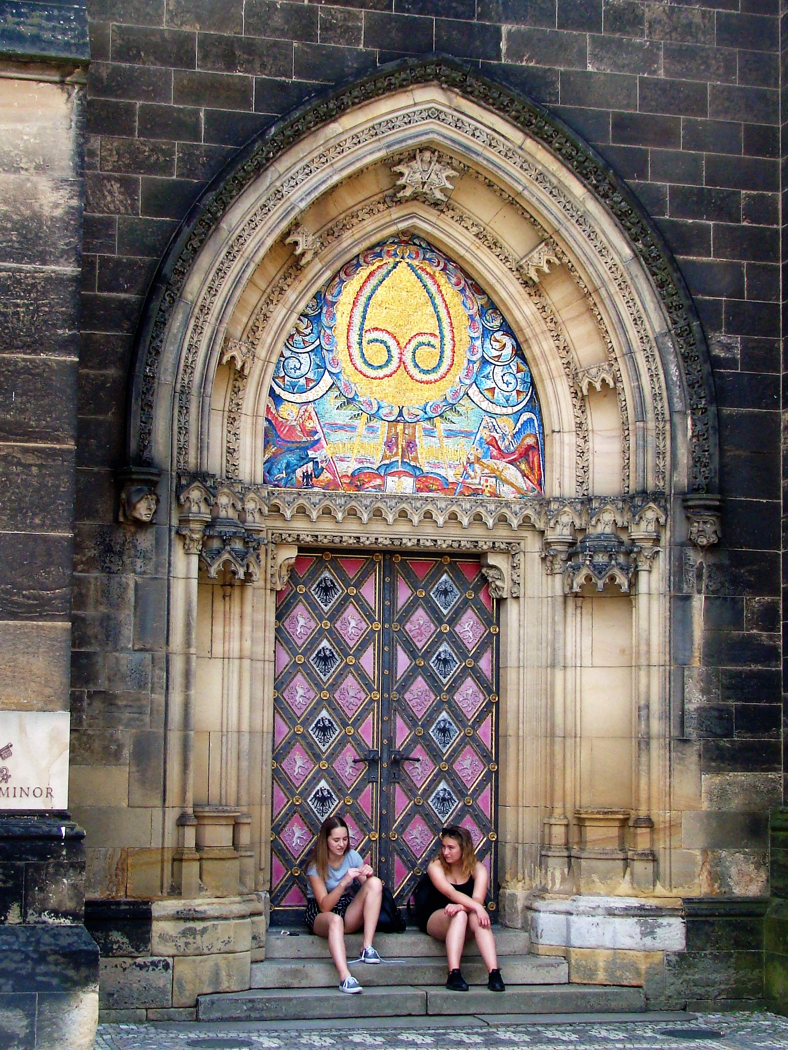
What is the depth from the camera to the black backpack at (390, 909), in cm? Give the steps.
Edge pixels: (386, 886), (379, 931)
Real size parallel to the image plane ≈ 30.4 cm
Size in pixels = sqrt((386 - 379)^2 + (931 - 886)^2) = 46 px
Focal length ≈ 1640 px
Depth = focal length * real size / size in pixels = 1640 * 30.4 / 46 = 1083.8 cm
